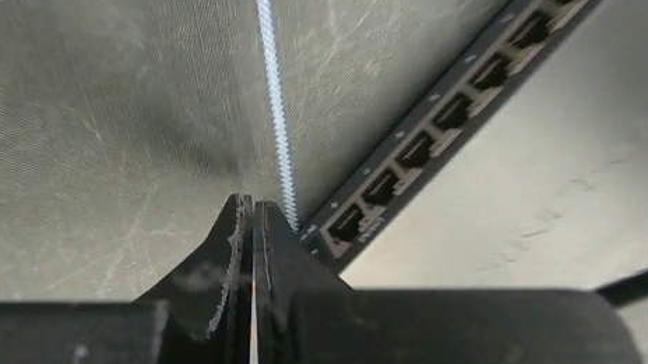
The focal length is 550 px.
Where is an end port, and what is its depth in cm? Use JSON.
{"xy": [345, 229], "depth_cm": 15.7}
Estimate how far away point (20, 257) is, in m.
0.150
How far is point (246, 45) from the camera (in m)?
0.136
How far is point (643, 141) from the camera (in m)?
0.158
